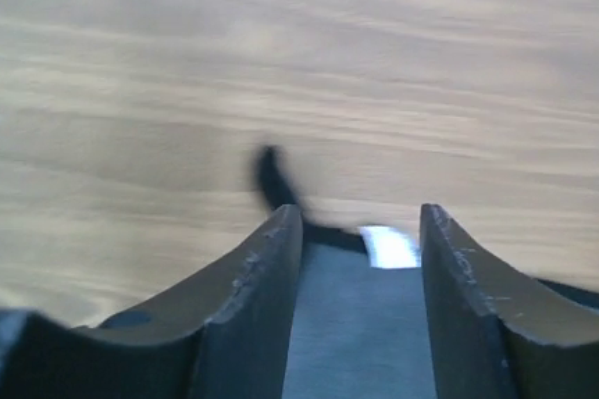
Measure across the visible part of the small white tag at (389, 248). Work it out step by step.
Actual size: about 2.2 cm
Edge pixels: (389, 227), (389, 269)
Size in pixels = 269 - 227 = 42 px
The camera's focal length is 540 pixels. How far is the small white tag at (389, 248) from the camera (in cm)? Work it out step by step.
Distance = focal length * actual size / size in pixels = 540 * 2.2 / 42 = 28.3 cm
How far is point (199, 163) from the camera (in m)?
0.265
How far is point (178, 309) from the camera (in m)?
0.078
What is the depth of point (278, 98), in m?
0.282
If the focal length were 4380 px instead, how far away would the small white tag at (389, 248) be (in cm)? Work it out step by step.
Distance = focal length * actual size / size in pixels = 4380 * 2.2 / 42 = 229.4 cm
